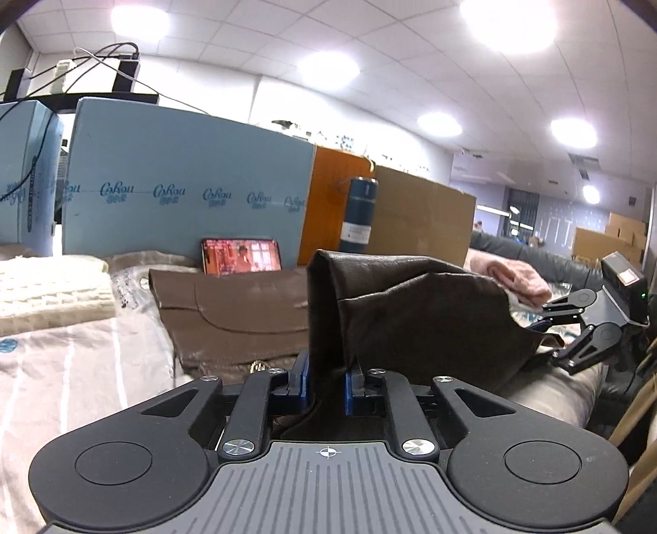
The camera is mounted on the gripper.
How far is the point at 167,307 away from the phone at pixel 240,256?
~23.3 centimetres
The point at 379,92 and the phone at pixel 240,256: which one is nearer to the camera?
the phone at pixel 240,256
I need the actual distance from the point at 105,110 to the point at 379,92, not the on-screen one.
~414.6 centimetres
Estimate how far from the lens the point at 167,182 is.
~38.9 centimetres
